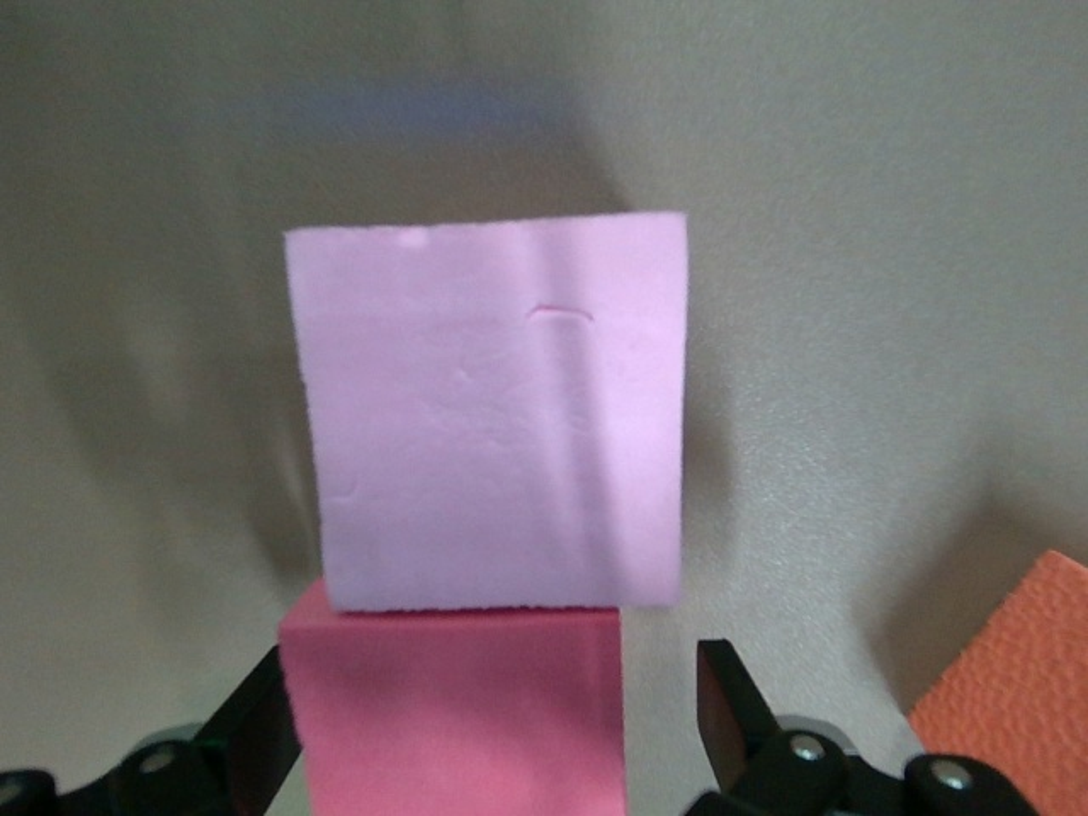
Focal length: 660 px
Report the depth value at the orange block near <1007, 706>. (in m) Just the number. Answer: 0.149
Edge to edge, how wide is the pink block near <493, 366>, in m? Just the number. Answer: 0.058
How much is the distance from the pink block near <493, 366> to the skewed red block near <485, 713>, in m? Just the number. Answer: 0.061
